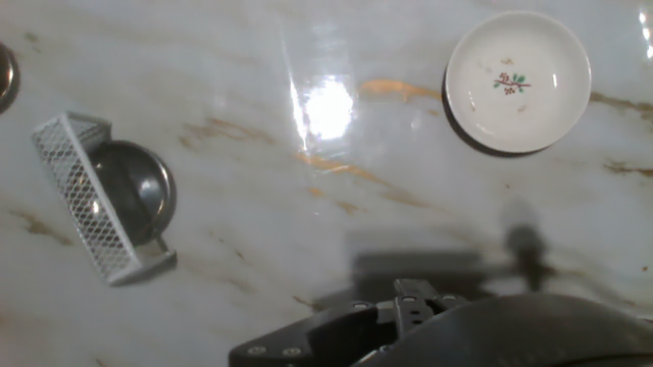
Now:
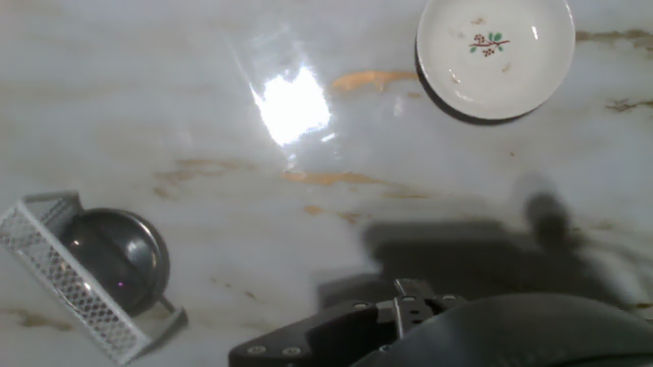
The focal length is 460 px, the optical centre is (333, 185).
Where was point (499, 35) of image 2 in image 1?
[522, 77]
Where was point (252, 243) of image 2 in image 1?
[254, 208]
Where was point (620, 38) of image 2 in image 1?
[631, 107]
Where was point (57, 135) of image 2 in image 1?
[107, 68]
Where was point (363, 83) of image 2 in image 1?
[390, 90]
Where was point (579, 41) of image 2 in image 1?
[592, 100]
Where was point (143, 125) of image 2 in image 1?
[185, 79]
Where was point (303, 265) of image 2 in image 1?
[295, 240]
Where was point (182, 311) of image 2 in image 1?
[174, 253]
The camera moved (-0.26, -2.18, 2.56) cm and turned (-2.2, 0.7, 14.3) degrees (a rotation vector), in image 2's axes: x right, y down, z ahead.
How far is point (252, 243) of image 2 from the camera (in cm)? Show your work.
Same point in image 1: (254, 208)
Lens distortion: small
Corrected for the turn = (254, 208) rotated by (2.2, -0.7, -14.3) degrees = (254, 210)
Shift in y = 210 - 243 = -33 px
Pixels from centre = 210 - 185 = 25 px
Depth = (focal length * move down - pixels from centre * move ahead) / shift = (460 * (-2.18) - 25 * 2.56) / (-33) = (-1002.8 - 64) / (-33) = -1066.8 / (-33) = 32.3 cm
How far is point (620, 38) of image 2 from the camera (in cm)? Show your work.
Same point in image 1: (631, 107)
Lens distortion: small
Corrected for the turn = (631, 107) rotated by (2.2, -0.7, -14.3) degrees = (595, 19)
Shift in x = 595 - 620 = -25 px
Pixels from centre = 595 - 333 = 262 px
Depth = (focal length * move right - pixels from centre * move ahead) / shift = (460 * (-0.26) - 262 * 2.56) / (-25) = (-119.6 - 670.72) / (-25) = -790.32 / (-25) = 31.6 cm
